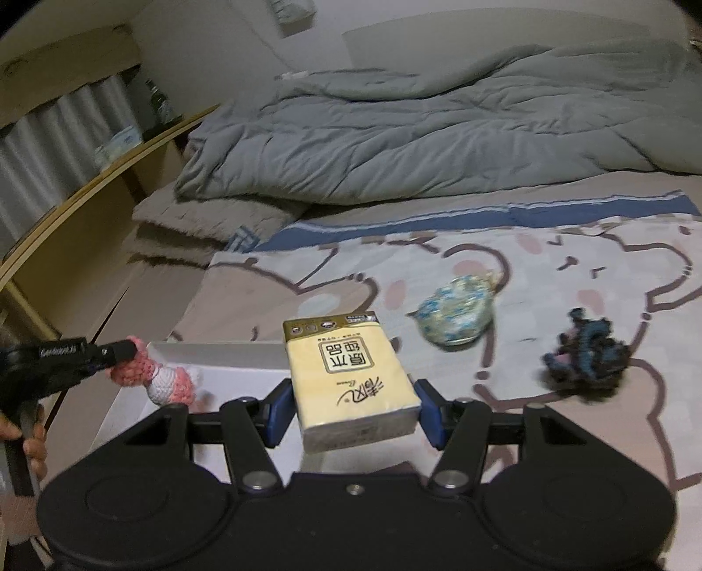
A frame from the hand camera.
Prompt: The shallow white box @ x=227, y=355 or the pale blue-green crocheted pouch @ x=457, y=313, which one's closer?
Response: The pale blue-green crocheted pouch.

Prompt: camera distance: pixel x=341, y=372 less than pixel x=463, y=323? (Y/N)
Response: Y.

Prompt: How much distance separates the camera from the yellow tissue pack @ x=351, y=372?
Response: 4.9 in.

